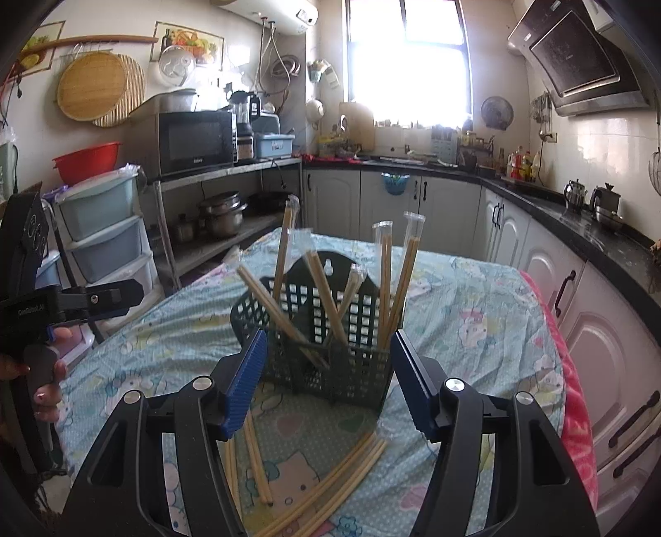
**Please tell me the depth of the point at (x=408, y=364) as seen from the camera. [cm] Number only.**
9.2

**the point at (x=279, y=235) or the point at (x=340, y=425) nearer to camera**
point at (x=340, y=425)

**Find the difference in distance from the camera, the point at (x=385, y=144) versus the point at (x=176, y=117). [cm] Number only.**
125.2

